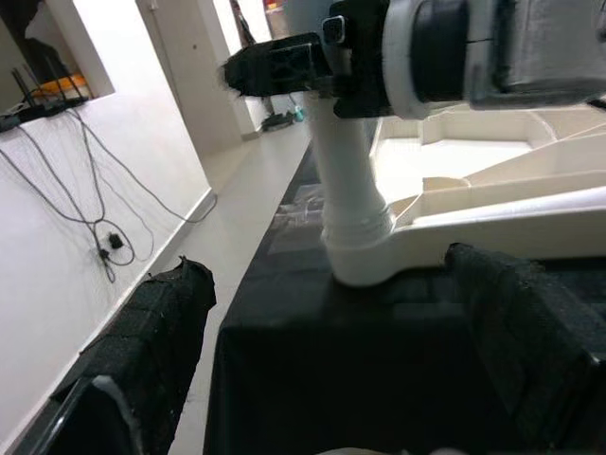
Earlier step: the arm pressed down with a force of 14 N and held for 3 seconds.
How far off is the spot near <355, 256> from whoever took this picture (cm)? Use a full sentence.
Looking through the camera, the spot near <355, 256> is about 27.0 centimeters away.
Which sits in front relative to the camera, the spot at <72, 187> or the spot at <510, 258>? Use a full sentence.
Of the spot at <72, 187> and the spot at <510, 258>, the one in front from the camera's view is the spot at <510, 258>.
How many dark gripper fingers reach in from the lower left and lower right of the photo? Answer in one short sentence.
There are two fingers.
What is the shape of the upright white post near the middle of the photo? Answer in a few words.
A long cylinder
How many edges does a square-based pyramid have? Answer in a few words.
Eight edges
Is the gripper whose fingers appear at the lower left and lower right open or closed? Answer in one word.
Open
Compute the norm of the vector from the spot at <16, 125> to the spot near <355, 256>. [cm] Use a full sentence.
Measured point to point, the spot at <16, 125> and the spot near <355, 256> are 125.5 centimeters apart.
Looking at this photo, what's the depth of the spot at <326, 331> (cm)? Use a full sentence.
The range from the camera to the spot at <326, 331> is 25.8 centimeters.
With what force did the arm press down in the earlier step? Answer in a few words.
14 N
